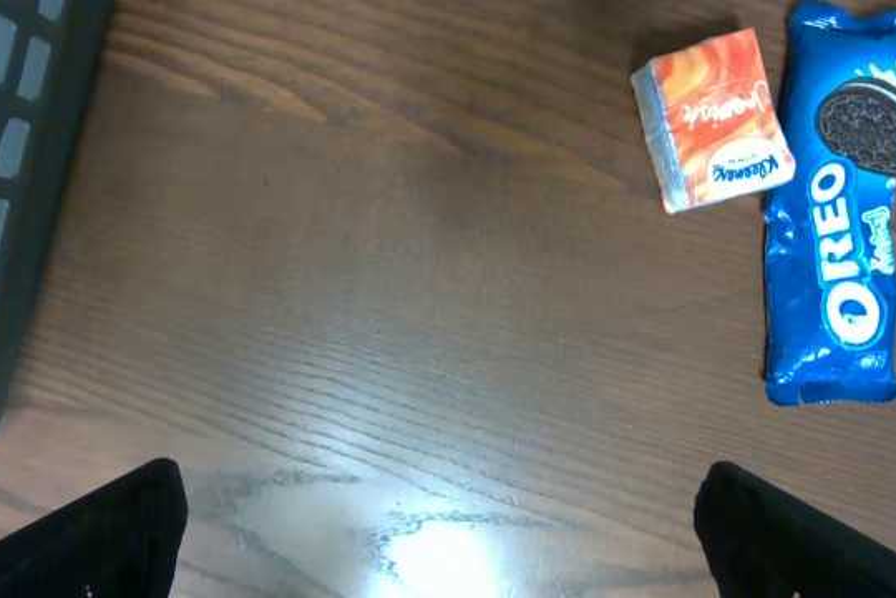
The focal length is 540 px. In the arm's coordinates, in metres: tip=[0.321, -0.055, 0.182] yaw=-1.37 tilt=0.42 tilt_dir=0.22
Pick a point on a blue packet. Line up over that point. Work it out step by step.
Blue packet: at (858, 57)
Where the gripper would land: (438, 349)
Error right in the image ≈ 0.191 m
Error up in the image ≈ 0.142 m
Image right, in the arm's axes = (cos(yaw), sin(yaw)) = (cos(-1.37), sin(-1.37)) = (0.199, -0.980)
Image up, in the arm's axes = (-sin(yaw), cos(yaw)) = (0.980, 0.199)
Move = error right * image right + error up * image up = 0.191 * (0.199, -0.980) + 0.142 * (0.980, 0.199) = (0.177, -0.159) m
Target = tip + move = (0.321, -0.055) + (0.177, -0.159) = (0.498, -0.214) m
Distance to move = sqrt(0.177^2 + (-0.159)^2) = 0.238 m
Lined up to begin with (within 0.02 m)? 0.238 >= 0.02, so no
